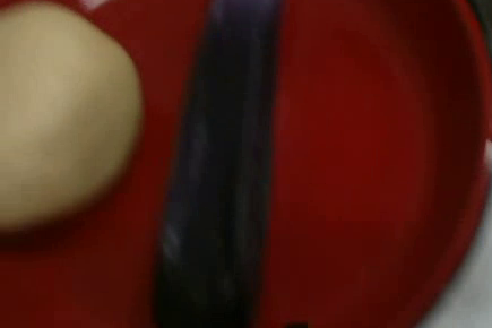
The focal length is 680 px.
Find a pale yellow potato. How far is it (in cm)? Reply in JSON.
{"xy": [61, 84], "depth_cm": 28.0}
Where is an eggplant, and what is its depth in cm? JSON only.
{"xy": [212, 243], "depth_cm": 26.8}
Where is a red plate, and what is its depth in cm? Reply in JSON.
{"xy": [387, 106], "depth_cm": 30.6}
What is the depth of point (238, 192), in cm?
27.6
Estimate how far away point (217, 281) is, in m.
0.266
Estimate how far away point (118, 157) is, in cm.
30.6
